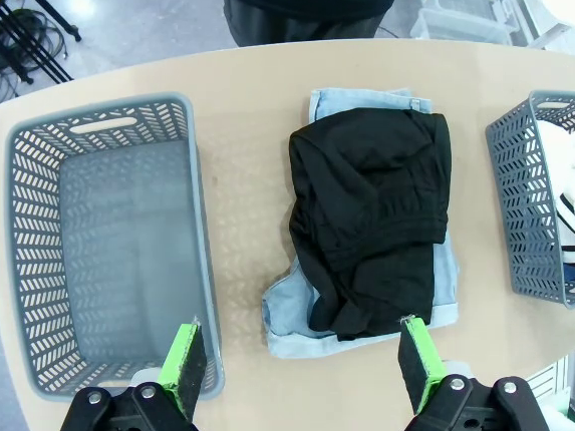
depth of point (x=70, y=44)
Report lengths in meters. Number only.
1.313
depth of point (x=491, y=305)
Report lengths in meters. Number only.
0.487
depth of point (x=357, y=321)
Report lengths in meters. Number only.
0.407
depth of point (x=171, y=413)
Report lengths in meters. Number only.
0.083
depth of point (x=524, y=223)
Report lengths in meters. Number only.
0.448
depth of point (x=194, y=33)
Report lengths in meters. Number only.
1.379
